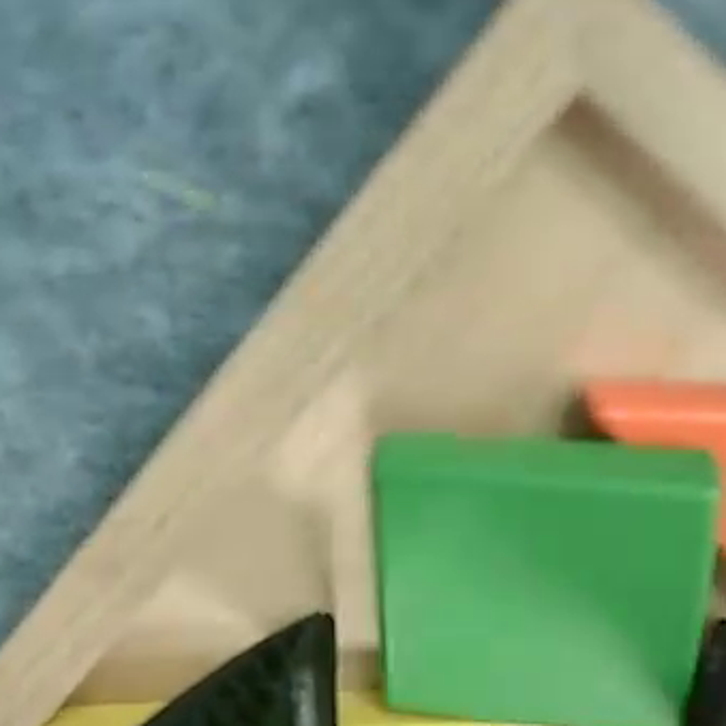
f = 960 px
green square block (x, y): (x=536, y=564)
